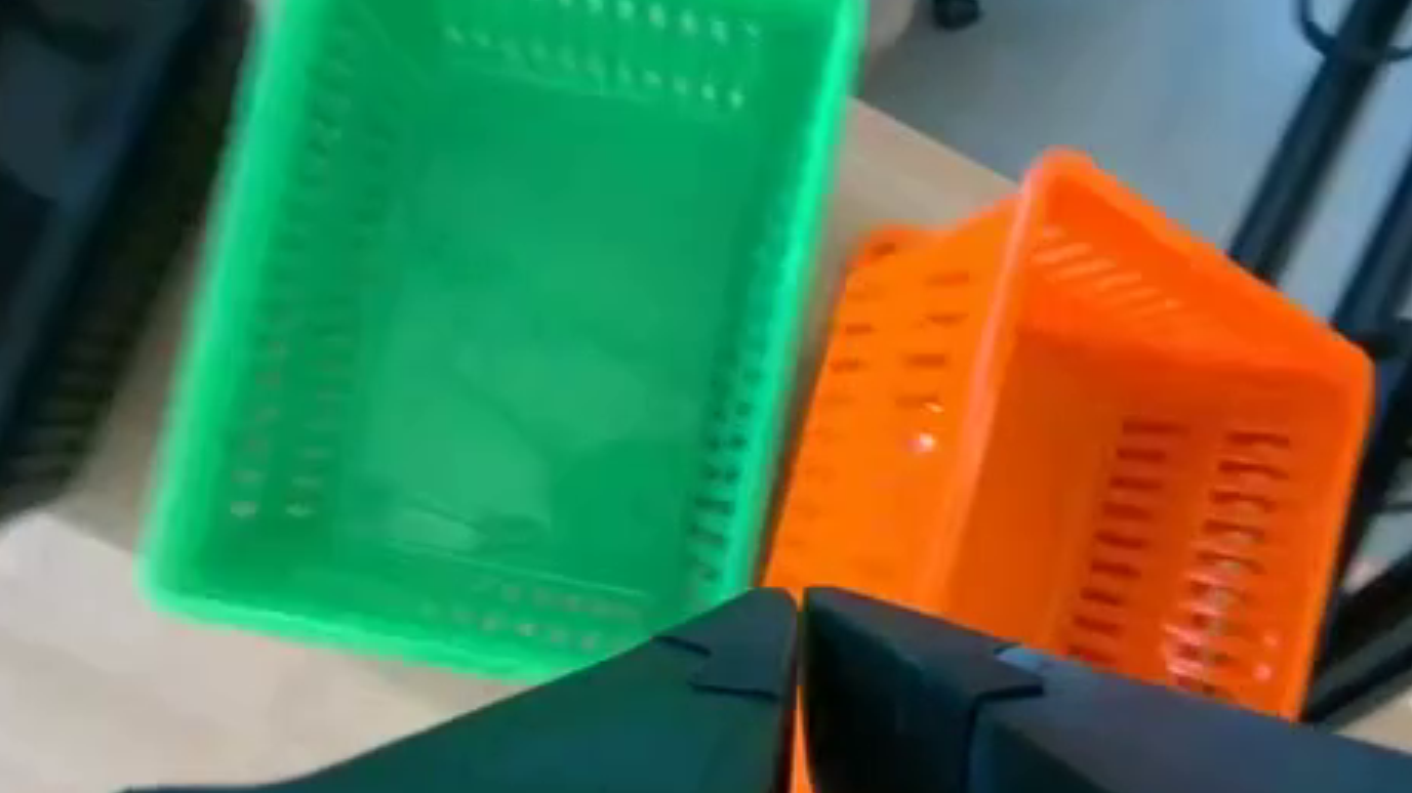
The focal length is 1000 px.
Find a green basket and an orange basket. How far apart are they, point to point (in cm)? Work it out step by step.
Green basket: pixel (558, 250), depth: about 30.0 cm
Orange basket: pixel (1084, 431), depth: about 32.6 cm
Gap in the image plane: about 17.7 cm
Depth gap = 32.6 - 30.0 = 2.6 cm
Distance = sqrt(gap in the image plane^2 + depth gap^2) = sqrt(17.7^2 + 2.6^2) = 17.9 cm
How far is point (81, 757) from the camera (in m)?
0.410
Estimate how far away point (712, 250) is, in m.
0.300
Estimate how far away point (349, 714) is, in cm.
41.8
